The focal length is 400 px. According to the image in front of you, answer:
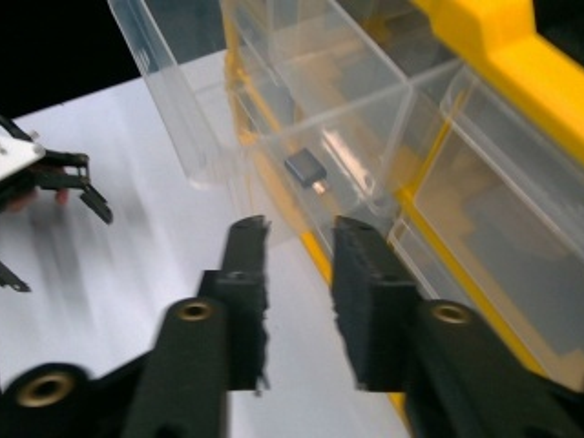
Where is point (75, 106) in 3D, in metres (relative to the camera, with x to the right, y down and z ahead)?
(-0.296, -0.154, 0.518)

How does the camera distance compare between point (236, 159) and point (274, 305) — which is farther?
point (274, 305)

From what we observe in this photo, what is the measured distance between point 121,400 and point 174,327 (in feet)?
0.046

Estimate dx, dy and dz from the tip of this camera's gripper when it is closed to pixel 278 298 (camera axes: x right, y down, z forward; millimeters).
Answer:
(-14, 73, 285)

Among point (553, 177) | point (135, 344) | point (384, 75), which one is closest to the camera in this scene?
point (553, 177)

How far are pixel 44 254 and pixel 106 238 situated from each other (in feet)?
0.225

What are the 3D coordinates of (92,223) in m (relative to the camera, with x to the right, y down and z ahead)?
(-0.227, 0.005, 0.433)

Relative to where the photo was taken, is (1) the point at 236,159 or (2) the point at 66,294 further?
(2) the point at 66,294

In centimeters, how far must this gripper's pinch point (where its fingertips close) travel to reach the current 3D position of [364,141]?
6.0

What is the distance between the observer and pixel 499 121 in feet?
0.437

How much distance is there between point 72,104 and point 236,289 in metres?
0.559

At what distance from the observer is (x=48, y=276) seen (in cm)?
40.2

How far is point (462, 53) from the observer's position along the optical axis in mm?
132

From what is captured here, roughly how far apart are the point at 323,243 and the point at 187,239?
150 mm

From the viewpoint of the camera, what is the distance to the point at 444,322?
69 millimetres

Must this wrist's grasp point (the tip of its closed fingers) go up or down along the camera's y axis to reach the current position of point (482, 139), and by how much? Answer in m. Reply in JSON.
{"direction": "up", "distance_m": 0.034}

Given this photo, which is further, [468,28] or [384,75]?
[384,75]

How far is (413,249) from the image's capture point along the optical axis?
0.735ft

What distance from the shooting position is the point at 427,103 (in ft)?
0.491

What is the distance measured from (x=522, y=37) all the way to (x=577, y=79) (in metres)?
0.021

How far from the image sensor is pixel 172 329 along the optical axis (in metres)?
0.063

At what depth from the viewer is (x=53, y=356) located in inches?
14.27

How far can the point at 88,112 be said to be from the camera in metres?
0.514

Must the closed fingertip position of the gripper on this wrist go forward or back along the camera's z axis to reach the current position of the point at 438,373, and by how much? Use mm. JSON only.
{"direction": "back", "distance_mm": 51}

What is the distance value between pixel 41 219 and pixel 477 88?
0.461 metres

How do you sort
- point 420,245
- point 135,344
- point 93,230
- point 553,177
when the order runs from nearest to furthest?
point 553,177 < point 420,245 < point 135,344 < point 93,230

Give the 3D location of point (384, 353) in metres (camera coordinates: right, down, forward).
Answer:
(0.018, 0.027, 0.080)
